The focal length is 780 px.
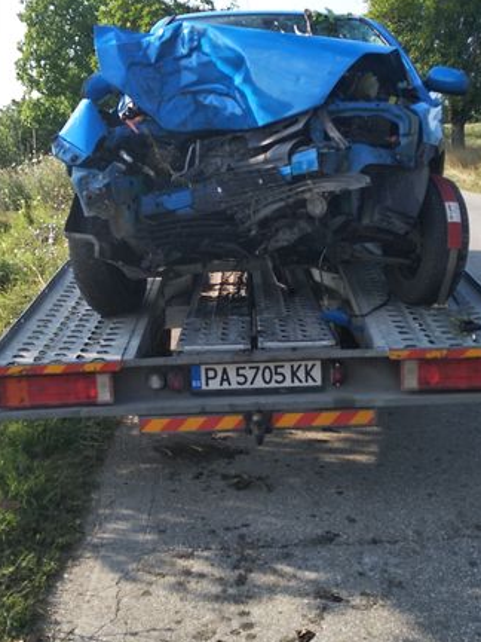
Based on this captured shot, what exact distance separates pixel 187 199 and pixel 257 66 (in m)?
0.73

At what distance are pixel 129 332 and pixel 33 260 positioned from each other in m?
4.86

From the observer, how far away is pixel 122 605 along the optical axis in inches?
123

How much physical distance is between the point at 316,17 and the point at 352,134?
199cm

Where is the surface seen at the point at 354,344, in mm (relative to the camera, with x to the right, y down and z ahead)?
(618, 122, 4282)

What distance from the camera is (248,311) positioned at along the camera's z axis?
4.43 metres

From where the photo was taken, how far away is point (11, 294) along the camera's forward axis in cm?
763

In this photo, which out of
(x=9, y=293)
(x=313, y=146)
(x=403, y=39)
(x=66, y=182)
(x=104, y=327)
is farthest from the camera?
(x=403, y=39)

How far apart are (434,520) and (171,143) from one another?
2204mm

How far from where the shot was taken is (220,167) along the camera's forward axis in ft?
12.4

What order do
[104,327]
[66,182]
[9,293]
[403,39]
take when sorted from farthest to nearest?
1. [403,39]
2. [66,182]
3. [9,293]
4. [104,327]

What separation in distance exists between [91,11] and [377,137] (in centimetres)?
2712

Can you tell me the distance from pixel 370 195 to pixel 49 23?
27.1 m

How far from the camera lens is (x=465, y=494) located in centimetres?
392

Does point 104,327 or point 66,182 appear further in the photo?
point 66,182

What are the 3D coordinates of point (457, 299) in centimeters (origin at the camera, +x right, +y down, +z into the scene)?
(126, -13, 454)

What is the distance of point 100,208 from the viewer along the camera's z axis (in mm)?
3808

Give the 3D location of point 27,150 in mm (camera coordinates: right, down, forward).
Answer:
(-5221, -4163, 18722)

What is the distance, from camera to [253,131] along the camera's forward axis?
3.74 metres

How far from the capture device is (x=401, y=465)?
4.25m

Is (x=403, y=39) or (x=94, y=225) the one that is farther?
(x=403, y=39)

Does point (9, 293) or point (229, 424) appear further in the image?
point (9, 293)

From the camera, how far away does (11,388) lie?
3660 millimetres
